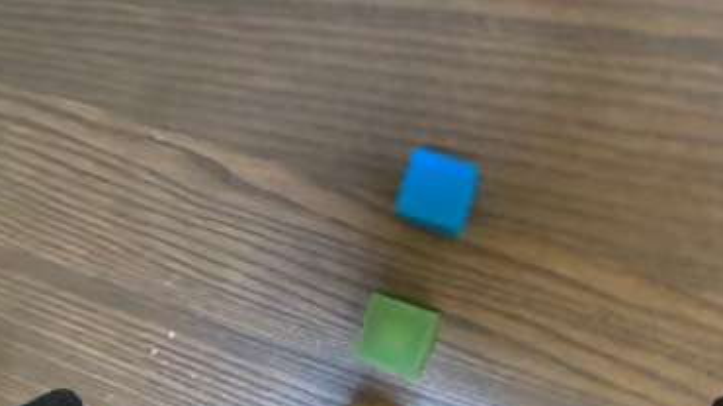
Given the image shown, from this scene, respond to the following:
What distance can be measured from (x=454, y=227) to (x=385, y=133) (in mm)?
61

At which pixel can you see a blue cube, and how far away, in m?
[436, 192], 0.244 m

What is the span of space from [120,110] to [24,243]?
0.247 ft

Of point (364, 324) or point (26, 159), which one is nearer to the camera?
point (364, 324)

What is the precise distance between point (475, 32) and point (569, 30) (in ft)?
0.132

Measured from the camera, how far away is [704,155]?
0.256m

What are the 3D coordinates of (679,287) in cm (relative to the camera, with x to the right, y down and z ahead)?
(12.7, 3.4, 24.8)

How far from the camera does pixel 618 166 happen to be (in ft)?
0.857

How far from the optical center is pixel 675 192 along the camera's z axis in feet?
0.837

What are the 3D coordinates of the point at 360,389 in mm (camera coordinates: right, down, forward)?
(0, 77, 262)

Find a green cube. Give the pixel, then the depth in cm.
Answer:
(399,336), 23.8 cm

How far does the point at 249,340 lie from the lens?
27.4 cm

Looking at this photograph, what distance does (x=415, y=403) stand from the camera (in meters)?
0.257

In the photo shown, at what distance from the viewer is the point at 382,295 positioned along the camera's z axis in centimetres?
24.2

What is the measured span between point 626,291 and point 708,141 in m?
0.071

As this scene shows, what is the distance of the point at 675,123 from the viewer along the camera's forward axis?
0.260 metres

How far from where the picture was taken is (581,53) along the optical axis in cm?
27.3

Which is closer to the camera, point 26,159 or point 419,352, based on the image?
point 419,352

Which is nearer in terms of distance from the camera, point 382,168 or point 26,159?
point 382,168
